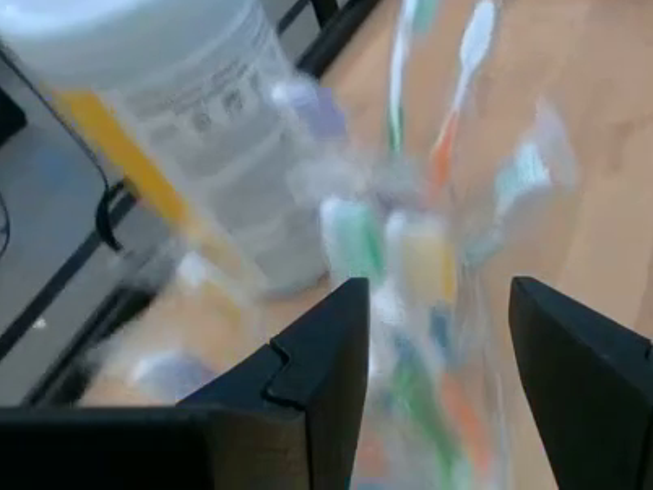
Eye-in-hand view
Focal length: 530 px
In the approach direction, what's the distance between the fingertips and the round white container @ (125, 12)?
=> around 10.7 centimeters
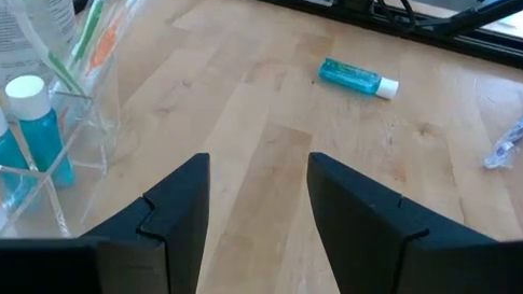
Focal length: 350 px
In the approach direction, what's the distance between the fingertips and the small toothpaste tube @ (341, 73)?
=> around 30.4 centimeters
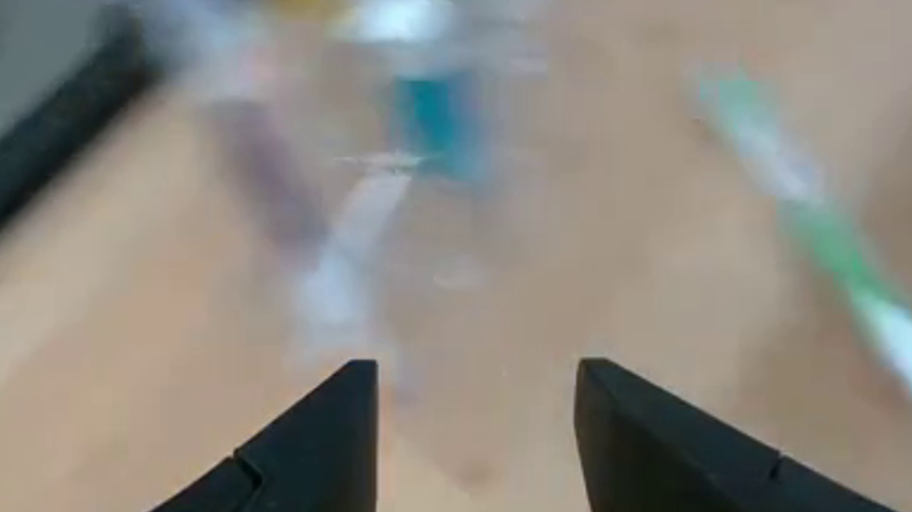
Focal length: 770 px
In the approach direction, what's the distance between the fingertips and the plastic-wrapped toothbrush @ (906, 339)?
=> around 13.5 centimeters
